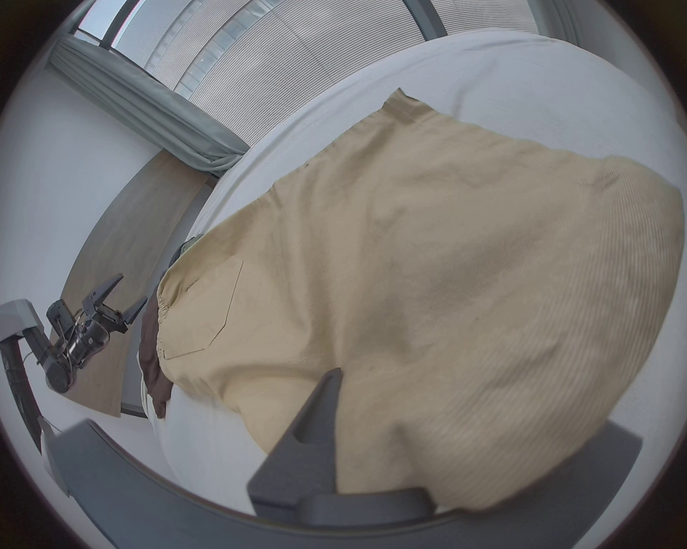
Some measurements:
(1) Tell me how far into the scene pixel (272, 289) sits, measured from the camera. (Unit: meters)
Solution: Around 0.177 m.
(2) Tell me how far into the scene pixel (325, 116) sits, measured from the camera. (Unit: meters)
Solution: Around 0.331 m.
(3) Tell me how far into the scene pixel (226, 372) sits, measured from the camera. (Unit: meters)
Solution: Around 0.149 m.
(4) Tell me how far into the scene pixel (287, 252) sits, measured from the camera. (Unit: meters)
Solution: Around 0.174 m.
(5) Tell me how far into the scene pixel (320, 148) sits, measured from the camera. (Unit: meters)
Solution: Around 0.240 m.
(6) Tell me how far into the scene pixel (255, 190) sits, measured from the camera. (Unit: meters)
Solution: Around 0.335 m.
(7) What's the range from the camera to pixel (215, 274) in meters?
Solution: Close to 0.245 m.
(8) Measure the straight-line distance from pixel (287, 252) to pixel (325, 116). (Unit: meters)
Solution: Straight line: 0.360 m.
